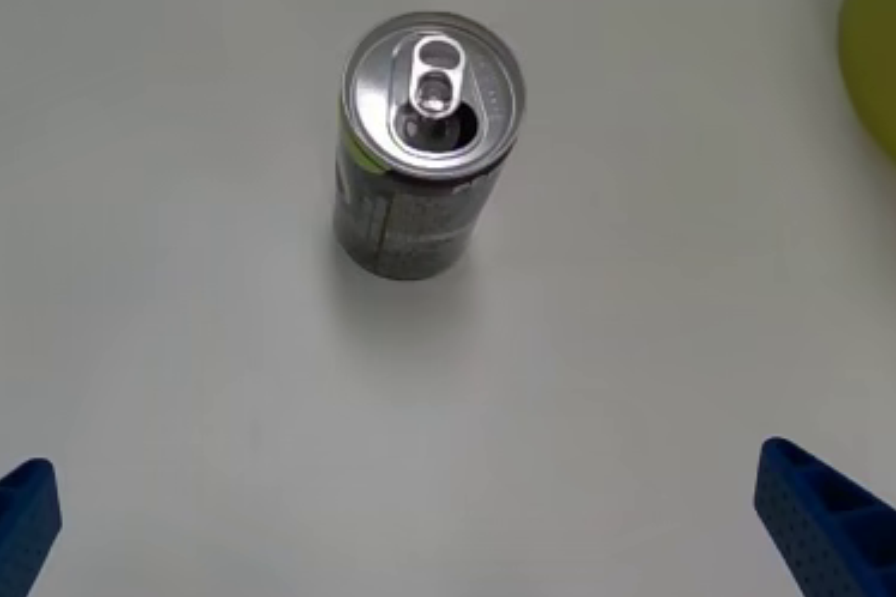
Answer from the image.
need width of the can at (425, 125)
49mm.
